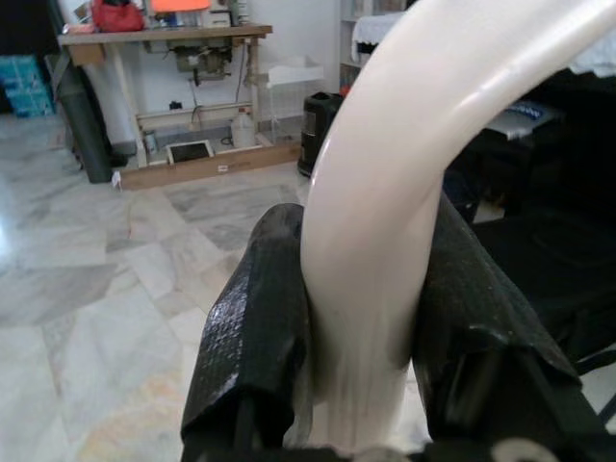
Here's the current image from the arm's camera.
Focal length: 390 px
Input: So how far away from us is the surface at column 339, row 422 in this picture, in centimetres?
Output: 8 cm from the camera.
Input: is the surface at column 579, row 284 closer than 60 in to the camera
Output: Yes
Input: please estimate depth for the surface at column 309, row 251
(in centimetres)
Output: The camera is 6 cm from the surface at column 309, row 251.
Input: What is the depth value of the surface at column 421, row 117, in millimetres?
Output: I'd estimate 80 mm.
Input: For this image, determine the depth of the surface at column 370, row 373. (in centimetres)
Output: That's 7 cm.
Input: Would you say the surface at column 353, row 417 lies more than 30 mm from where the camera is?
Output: Yes
